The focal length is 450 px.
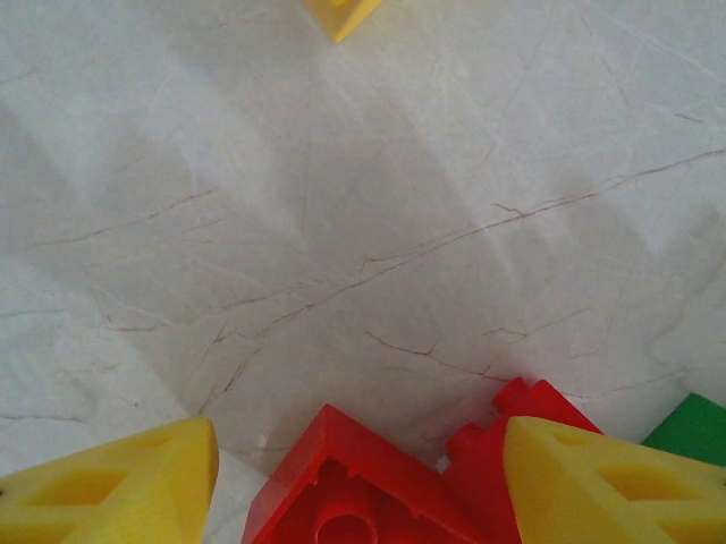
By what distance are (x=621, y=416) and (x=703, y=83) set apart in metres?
0.082

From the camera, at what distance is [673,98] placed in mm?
101

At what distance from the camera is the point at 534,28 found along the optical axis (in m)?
0.097

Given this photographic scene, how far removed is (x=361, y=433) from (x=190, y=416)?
0.135ft

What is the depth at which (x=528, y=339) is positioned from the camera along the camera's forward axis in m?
0.108

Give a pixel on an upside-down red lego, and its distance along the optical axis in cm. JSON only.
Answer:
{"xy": [339, 489], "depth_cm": 9.3}

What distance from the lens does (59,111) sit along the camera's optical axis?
0.305 ft

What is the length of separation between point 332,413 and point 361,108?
69 mm

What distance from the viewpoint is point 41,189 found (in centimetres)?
9.5

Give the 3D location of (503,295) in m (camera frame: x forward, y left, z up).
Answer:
(0.106, -0.035, -0.005)

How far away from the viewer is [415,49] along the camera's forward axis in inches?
3.76

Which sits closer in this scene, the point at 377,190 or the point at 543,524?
the point at 543,524

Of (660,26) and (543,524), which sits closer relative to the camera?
(543,524)

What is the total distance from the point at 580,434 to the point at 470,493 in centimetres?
3.3

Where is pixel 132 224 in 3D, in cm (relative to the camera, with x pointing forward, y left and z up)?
(9.8, 4.9, 1.1)

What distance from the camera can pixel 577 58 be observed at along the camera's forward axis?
0.322 ft

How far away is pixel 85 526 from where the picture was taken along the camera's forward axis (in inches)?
2.16
